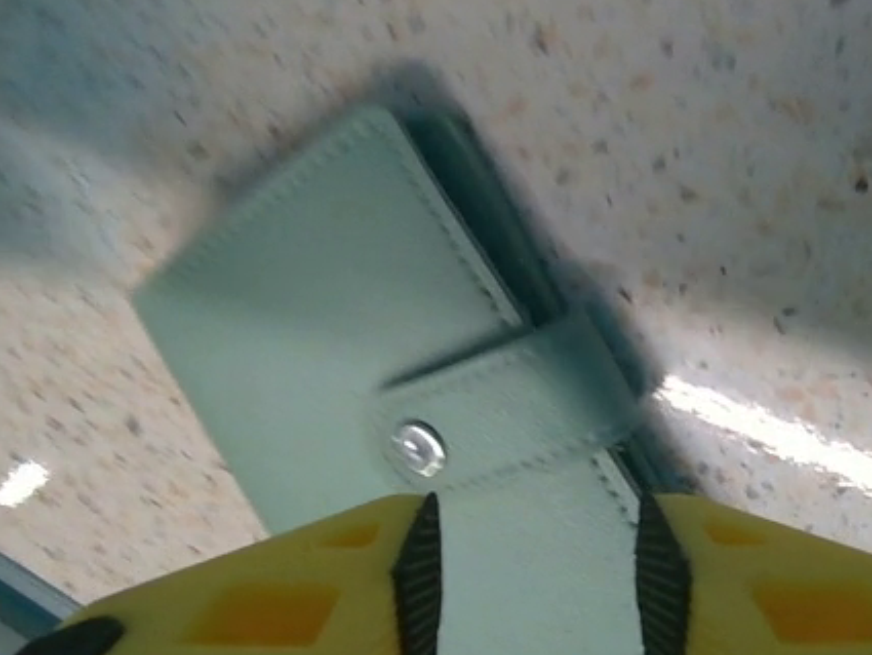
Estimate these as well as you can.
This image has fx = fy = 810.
<question>how far forward along the gripper's axis is the card holder at (x=329, y=329) relative to the finger tips
Report lengths in millimetres. Tell me briefly.</question>
<answer>51 millimetres ahead.</answer>
<question>how much do we shift the wrist sideways to center the fingers on the card holder at (x=329, y=329)
Report lengths in millimetres. Tell me briefly.</question>
<answer>Maybe 36 millimetres left.</answer>
